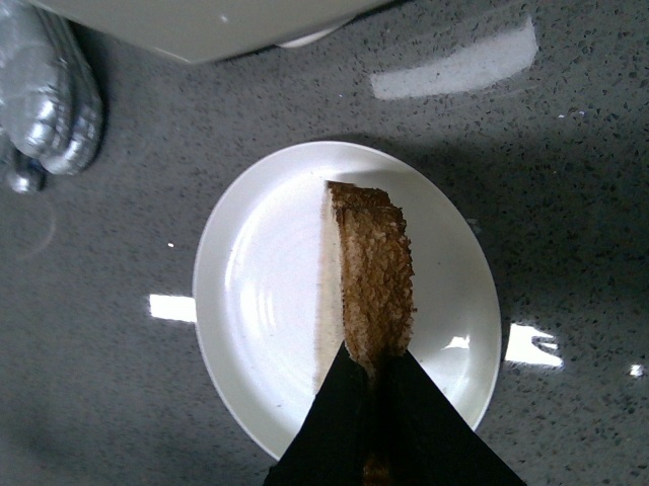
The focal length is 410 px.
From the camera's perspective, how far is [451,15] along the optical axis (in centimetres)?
19.0

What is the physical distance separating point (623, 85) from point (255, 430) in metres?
0.254

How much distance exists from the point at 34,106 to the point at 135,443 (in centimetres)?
28.2

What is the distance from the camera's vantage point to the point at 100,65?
333 mm

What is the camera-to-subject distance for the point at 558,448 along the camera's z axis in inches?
7.00

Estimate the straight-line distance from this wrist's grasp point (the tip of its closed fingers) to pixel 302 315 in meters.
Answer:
0.144

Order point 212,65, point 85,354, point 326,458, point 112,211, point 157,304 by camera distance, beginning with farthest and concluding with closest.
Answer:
point 85,354
point 112,211
point 157,304
point 212,65
point 326,458

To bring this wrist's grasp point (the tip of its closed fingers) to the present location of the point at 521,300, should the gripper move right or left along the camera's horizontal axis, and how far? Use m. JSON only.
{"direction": "right", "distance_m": 0.081}

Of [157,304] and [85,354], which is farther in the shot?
[85,354]

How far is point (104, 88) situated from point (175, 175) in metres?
0.115

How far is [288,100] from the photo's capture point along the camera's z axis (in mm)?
239

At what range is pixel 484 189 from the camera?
18.7 cm

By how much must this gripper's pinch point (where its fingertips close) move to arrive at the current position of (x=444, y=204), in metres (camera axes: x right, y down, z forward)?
(0.050, -0.044, 0.095)

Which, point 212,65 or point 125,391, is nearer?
point 212,65

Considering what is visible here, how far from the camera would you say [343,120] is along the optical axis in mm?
222

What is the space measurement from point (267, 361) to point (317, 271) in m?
0.072

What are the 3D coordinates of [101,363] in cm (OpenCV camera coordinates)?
(-20.1, 10.5, 36.0)

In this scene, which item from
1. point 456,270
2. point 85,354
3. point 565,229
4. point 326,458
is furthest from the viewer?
point 85,354

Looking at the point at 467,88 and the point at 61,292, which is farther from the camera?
the point at 61,292

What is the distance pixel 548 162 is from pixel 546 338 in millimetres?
77

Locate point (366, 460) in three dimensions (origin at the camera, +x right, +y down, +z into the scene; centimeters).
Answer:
(0.8, 4.2, 8.0)

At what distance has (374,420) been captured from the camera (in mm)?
81

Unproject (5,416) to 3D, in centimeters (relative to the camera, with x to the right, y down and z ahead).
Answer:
(-37.5, 19.8, 47.0)

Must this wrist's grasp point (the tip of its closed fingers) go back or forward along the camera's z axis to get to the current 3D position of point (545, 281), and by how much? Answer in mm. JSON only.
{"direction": "forward", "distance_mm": 76}

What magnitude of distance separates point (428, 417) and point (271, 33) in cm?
20.2

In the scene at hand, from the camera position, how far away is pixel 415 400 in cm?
7.3

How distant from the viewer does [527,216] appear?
17.8 centimetres
